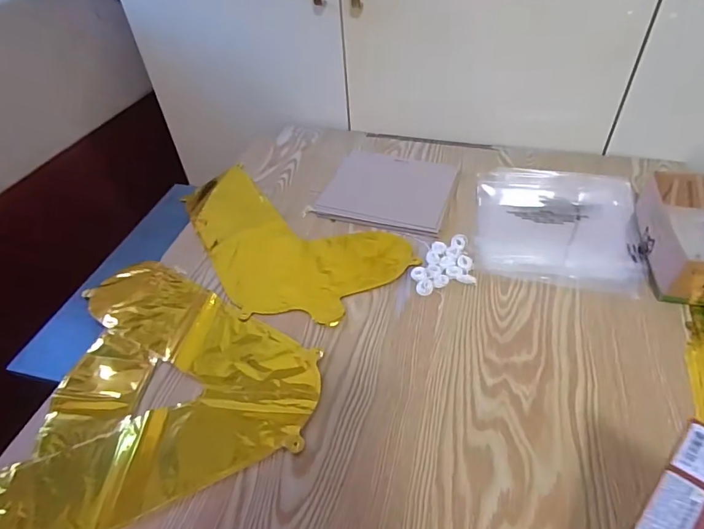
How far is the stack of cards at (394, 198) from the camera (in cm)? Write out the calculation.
Edge pixels: (328, 183), (448, 203)
Actual size: about 19.7 cm
Size in the image = sqrt((448 - 328)^2 + (203 - 183)^2) = 122 px
Focal length: about 450 px
Distance = focal length * actual size / size in the image = 450 * 19.7 / 122 = 72.7 cm
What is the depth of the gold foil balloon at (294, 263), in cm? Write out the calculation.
Edge pixels: (189, 195), (389, 283)
Actual size: about 32.8 cm
Size in the image = sqrt((389 - 189)^2 + (283 - 195)^2) = 219 px
Distance = focal length * actual size / size in the image = 450 * 32.8 / 219 = 67.4 cm
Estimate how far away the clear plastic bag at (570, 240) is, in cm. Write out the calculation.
Edge pixels: (475, 245), (641, 264)
Actual size: about 24.2 cm
Size in the image = sqrt((641 - 475)^2 + (264 - 245)^2) = 167 px
Distance = focal length * actual size / size in the image = 450 * 24.2 / 167 = 65.2 cm
